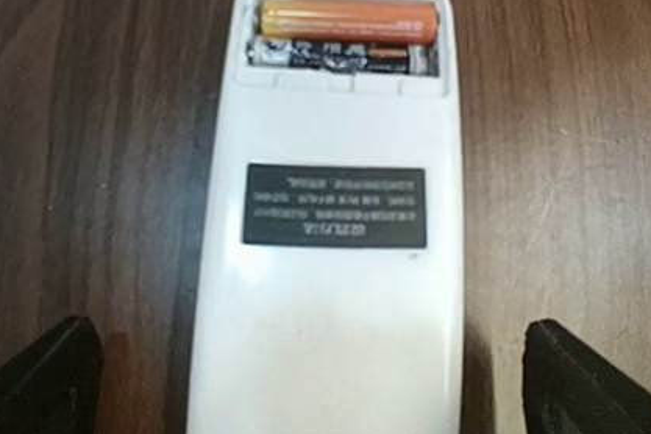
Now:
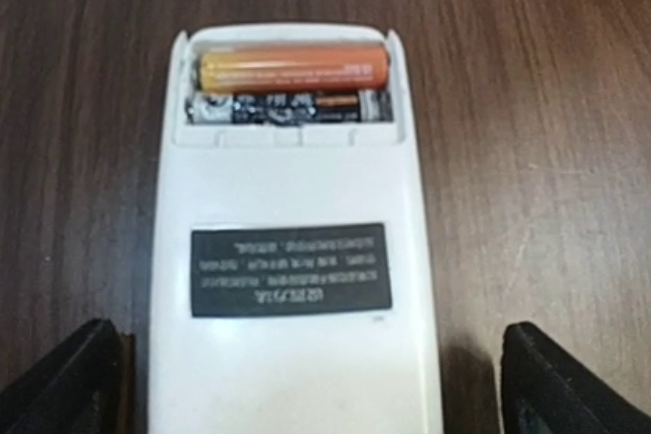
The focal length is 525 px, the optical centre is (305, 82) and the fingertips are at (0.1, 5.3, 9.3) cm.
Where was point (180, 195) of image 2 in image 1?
[238, 130]
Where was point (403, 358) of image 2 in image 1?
[433, 294]
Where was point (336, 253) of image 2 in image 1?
[379, 193]
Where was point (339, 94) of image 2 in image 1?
[390, 47]
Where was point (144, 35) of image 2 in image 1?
out of view
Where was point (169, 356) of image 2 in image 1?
[219, 278]
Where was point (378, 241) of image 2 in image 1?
[418, 185]
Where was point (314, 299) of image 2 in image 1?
[356, 234]
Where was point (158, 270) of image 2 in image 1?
[213, 198]
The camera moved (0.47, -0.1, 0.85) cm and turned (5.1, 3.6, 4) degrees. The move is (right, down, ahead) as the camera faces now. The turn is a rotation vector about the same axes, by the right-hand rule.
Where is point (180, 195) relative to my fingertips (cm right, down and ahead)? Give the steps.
Same point in image 1: (238, 130)
Lens distortion: too large to triangulate
Depth by eye ≈ 9.9 cm
Right of the camera = (x - centre x) · depth / focal length = (180 - 305) · 9.9 / 525 = -2.4 cm
Down from the camera = (y - centre y) · depth / focal length = (195 - 82) · 9.9 / 525 = 2.1 cm
From the fingertips = (right, down, depth) - fingertips = (-2.4, 2.1, 9.9) - (0.1, 5.3, 9.3) = (-2.5, -3.2, 0.6) cm
Between the fingers? no
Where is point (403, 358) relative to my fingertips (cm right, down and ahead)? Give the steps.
Same point in image 1: (433, 294)
Lens distortion: too large to triangulate
Depth by eye ≈ 8.4 cm
Right of the camera ≈ 1.8 cm
Down from the camera ≈ 5.0 cm
From the fingertips = (right, down, depth) - fingertips = (1.8, 5.0, 8.4) - (0.1, 5.3, 9.3) = (1.7, -0.3, -0.9) cm
Between the fingers? yes
